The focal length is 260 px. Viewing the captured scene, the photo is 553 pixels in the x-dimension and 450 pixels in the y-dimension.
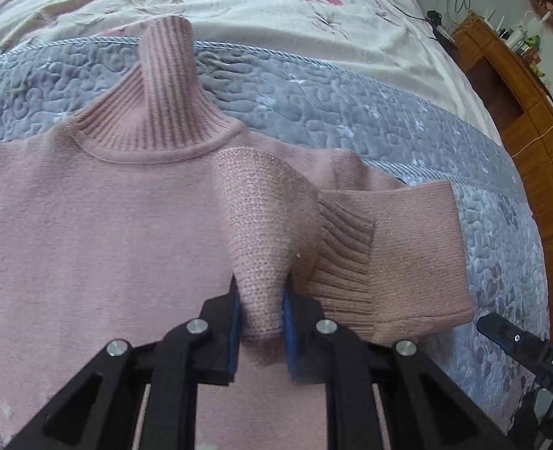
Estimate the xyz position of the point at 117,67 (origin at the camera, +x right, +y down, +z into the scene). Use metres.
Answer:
(-0.180, -0.180, 0.218)

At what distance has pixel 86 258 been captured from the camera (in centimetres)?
15.0

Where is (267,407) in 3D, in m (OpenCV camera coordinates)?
(-0.005, 0.129, 0.153)

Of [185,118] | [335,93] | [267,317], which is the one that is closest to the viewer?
[267,317]

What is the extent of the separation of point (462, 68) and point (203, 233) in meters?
2.106

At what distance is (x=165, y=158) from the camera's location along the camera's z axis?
0.193 meters

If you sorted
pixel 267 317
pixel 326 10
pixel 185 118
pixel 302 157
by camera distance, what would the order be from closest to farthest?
pixel 267 317
pixel 185 118
pixel 302 157
pixel 326 10

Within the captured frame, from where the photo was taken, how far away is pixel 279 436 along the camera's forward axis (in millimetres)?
145

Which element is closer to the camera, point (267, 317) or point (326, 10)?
point (267, 317)

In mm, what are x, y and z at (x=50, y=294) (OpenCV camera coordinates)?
(-160, 52, 129)

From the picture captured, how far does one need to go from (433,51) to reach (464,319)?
740 mm

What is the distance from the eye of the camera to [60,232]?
0.148m

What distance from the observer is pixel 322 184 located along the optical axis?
0.725ft

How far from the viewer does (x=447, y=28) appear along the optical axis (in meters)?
1.157

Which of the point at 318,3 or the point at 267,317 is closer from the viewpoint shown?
the point at 267,317

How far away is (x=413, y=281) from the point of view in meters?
0.190

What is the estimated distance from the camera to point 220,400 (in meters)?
0.146

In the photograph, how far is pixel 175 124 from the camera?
0.195m

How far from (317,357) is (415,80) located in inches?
18.90

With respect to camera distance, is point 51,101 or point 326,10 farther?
point 326,10

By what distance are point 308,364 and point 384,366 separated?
25 millimetres

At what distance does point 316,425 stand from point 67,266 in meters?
0.218

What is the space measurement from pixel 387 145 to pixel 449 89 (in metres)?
0.388
